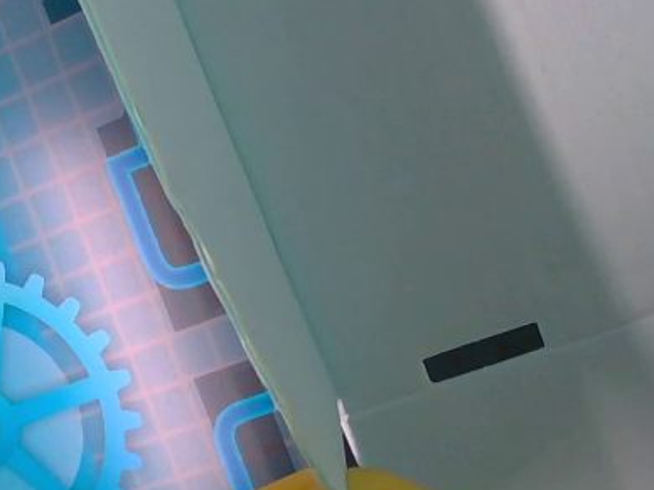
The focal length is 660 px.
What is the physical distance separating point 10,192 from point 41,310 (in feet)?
0.329

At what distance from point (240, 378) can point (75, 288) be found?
0.511 feet

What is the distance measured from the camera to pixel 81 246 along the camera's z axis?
53.8 cm

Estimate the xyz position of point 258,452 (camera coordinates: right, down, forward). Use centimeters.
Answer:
(-5.6, 16.9, 53.1)

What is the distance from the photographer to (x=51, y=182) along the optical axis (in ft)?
1.763

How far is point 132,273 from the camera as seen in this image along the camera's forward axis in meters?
0.534

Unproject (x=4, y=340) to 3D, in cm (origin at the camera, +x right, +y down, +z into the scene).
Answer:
(-27.3, 8.1, 55.4)

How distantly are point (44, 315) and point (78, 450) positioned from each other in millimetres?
118

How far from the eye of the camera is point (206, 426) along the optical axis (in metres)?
0.536

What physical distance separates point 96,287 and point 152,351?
70 mm

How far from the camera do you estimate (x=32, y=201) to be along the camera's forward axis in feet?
1.774

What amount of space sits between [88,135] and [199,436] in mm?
261

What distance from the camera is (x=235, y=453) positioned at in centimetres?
53.4

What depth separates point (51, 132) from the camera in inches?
21.03

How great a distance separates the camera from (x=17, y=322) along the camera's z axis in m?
0.551

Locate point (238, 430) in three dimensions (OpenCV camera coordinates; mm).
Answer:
(-72, 151, 532)

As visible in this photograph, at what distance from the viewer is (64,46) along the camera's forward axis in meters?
0.527

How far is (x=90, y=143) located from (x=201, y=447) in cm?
26.3
